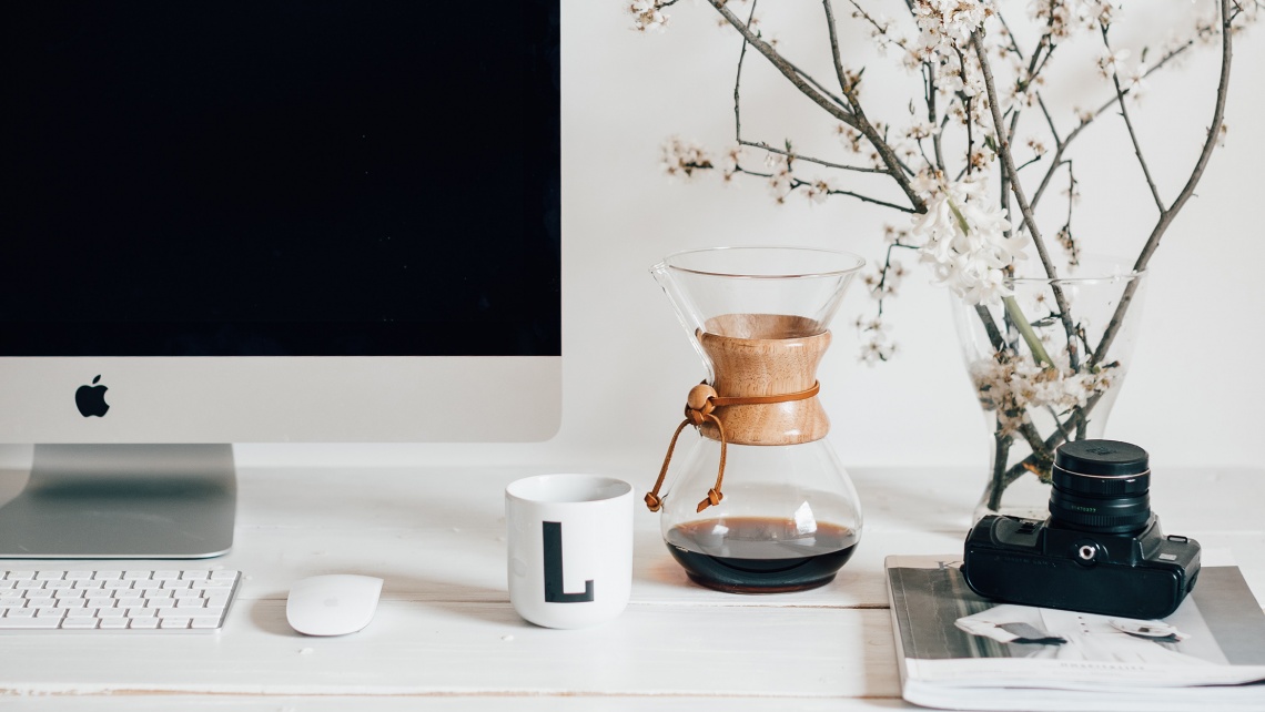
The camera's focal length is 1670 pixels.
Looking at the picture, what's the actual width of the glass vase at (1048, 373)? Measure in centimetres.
11.3 centimeters.
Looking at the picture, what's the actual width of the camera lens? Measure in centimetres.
5.7 centimeters.
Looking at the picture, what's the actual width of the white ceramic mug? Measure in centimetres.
7.2 centimeters.
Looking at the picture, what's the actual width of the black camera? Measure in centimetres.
13.6 centimeters.
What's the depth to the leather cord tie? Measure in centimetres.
103.3 centimeters.
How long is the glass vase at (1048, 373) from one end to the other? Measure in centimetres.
19.4 centimeters.
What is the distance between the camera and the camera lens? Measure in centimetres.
96.8 centimeters.
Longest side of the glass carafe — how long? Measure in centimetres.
21.4 centimeters.
